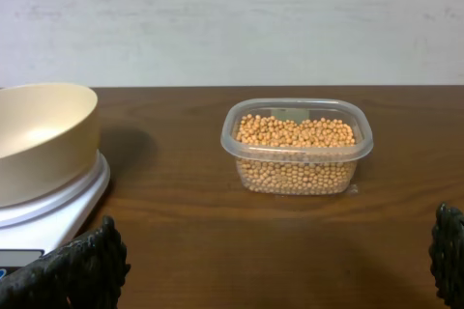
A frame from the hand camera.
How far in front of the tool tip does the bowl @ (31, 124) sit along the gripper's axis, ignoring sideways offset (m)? That'd be 0.271 metres.
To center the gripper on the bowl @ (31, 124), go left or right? Easy: left.
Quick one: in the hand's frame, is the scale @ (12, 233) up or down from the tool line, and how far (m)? The gripper should go 0.129 metres down.
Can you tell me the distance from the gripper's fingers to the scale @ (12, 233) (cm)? Approximately 30.6 centimetres.
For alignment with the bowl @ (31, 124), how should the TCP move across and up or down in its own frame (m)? It's 0.288 metres left and 0.074 metres down in the gripper's frame.
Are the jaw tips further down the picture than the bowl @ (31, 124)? Yes.
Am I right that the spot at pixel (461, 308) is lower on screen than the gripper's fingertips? Yes.
